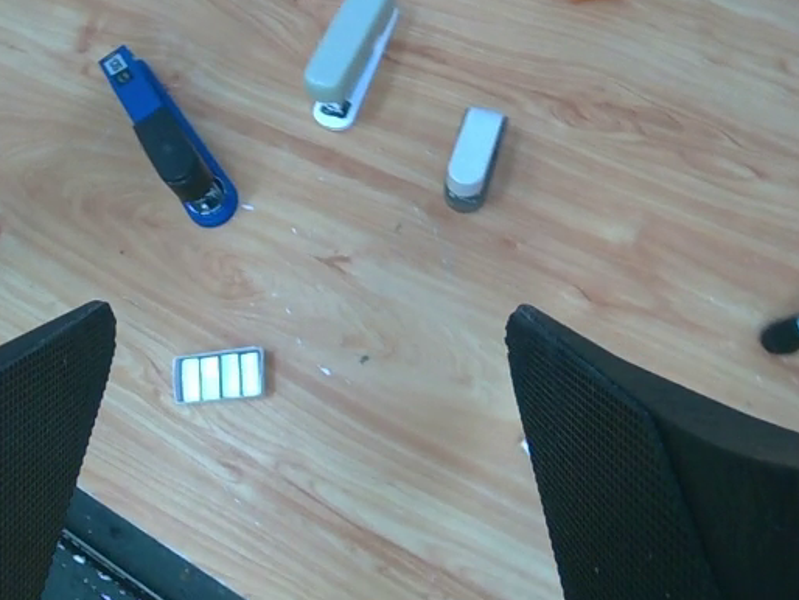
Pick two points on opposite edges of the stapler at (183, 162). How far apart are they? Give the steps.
True size ≈ 15.1 cm
Opposite edges: (107, 56), (226, 222)
Size in pixels = sqrt((226 - 107)^2 + (222 - 56)^2) = 204 px
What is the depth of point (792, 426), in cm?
36.4
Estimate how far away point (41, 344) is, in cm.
11.4
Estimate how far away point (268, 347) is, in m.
0.432
